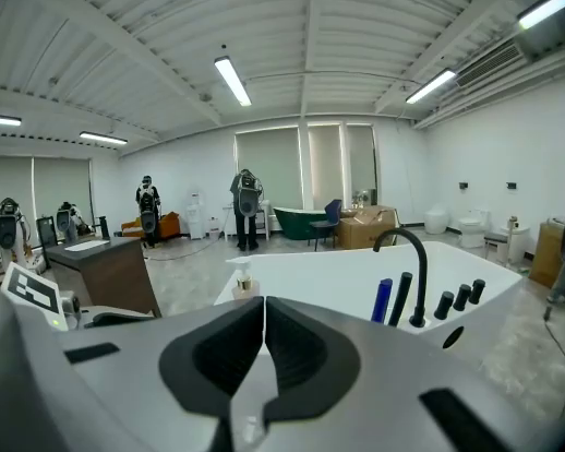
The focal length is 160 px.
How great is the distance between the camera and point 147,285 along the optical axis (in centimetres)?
102.1

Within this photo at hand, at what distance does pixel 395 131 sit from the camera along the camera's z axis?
351.2 cm

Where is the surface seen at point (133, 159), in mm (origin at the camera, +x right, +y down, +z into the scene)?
(-4720, -2083, 3812)

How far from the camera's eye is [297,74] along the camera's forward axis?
1927 mm

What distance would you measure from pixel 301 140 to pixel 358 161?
60.08 inches

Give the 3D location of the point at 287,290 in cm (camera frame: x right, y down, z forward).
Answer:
(2.7, 31.1, 76.9)

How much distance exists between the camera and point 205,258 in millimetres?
2690

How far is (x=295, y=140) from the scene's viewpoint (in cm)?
382.9

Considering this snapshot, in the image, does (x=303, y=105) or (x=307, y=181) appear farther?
(x=307, y=181)

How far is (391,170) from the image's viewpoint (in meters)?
3.74

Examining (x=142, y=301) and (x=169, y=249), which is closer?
(x=142, y=301)

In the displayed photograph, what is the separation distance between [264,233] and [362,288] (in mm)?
3150

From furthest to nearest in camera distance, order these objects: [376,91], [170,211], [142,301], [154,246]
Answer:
[170,211] → [154,246] → [376,91] → [142,301]

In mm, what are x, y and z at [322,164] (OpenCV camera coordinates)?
(1007, -1516, 3915)

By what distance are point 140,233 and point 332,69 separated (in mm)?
5822

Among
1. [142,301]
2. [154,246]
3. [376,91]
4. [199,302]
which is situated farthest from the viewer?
[154,246]

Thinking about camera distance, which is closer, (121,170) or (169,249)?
(169,249)

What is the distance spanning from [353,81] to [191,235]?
5.01 m

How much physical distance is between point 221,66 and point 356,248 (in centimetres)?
317.4

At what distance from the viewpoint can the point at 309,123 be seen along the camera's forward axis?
3.67m

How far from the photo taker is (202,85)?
82.13 inches

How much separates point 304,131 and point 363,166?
5.663 feet

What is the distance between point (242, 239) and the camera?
3091 mm
